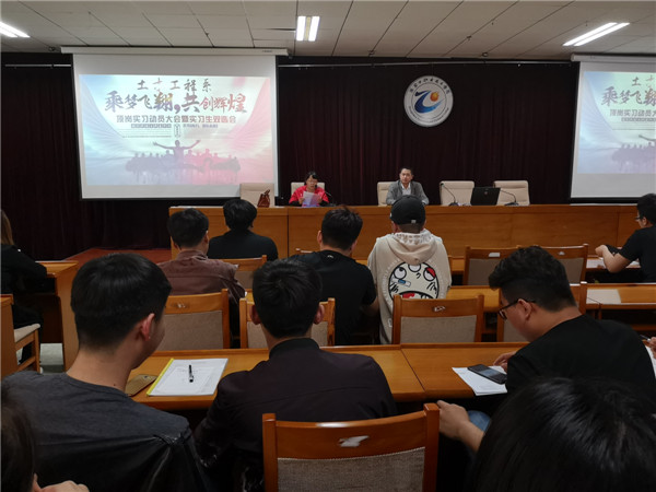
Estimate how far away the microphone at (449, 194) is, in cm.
694.6
